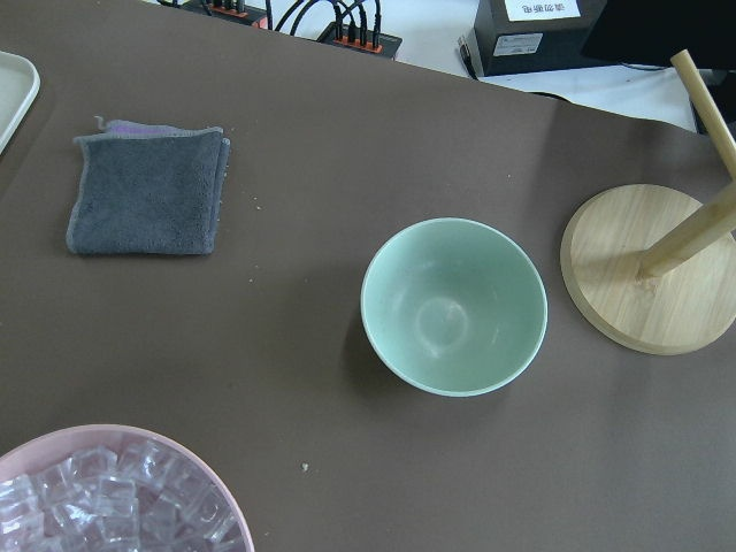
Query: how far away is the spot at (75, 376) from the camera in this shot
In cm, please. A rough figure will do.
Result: 43 cm from the camera.
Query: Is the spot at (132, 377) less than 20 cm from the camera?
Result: No
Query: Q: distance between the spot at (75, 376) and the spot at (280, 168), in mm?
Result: Close to 244 mm.
